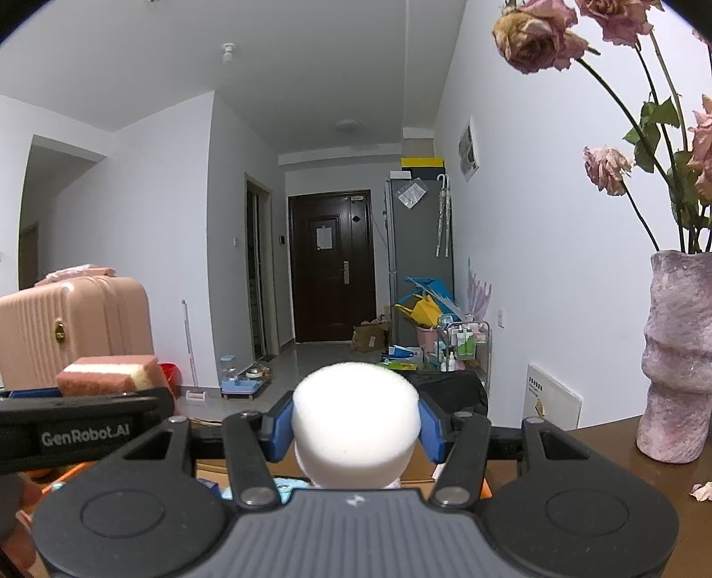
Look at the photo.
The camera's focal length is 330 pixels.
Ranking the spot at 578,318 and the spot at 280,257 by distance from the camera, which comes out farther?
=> The spot at 280,257
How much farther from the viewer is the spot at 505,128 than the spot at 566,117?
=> 49.6 centimetres
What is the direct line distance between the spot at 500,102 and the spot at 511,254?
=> 73.1 centimetres
